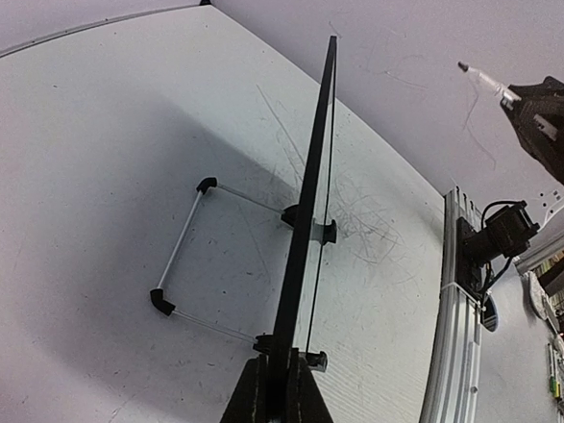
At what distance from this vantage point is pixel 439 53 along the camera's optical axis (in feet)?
1.833

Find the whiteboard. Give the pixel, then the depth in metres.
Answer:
(234,252), 0.332 metres

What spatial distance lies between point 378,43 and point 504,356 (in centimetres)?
68.3

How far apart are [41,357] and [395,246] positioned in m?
0.469

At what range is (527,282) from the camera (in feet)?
2.455

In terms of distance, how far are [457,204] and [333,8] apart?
1.647 feet

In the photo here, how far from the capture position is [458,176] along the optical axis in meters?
0.677

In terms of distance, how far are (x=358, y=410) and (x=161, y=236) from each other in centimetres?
26.9

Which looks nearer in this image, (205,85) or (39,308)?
(39,308)

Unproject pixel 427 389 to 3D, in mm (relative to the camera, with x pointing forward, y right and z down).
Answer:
(358, 190, 234)

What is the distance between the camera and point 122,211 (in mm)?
290

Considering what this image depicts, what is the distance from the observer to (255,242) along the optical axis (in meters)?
0.353

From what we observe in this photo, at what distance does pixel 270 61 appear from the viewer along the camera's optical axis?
621 mm

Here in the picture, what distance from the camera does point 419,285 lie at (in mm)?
464

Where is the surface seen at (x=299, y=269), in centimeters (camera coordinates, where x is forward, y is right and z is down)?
(10.1, 0.5, 1.8)

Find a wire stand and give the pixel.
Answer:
[180,245]

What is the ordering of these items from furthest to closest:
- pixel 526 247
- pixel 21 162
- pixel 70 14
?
1. pixel 526 247
2. pixel 70 14
3. pixel 21 162

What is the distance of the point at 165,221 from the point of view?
1.015ft

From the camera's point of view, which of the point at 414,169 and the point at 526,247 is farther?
the point at 414,169
